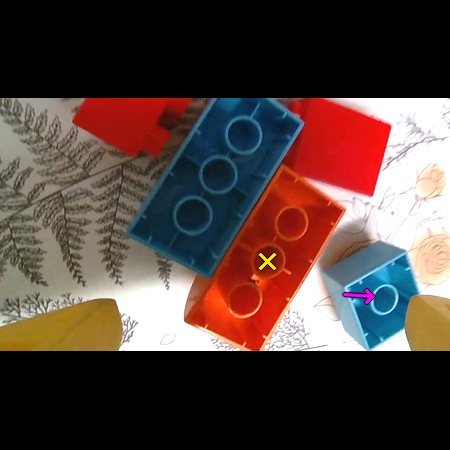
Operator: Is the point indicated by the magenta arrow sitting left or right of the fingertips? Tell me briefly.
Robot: Right.
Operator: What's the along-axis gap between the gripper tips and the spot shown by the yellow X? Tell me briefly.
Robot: The spot shown by the yellow X is 3.3 cm ahead.
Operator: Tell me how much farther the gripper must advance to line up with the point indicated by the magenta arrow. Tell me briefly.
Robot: Roughly 3.5 cm.
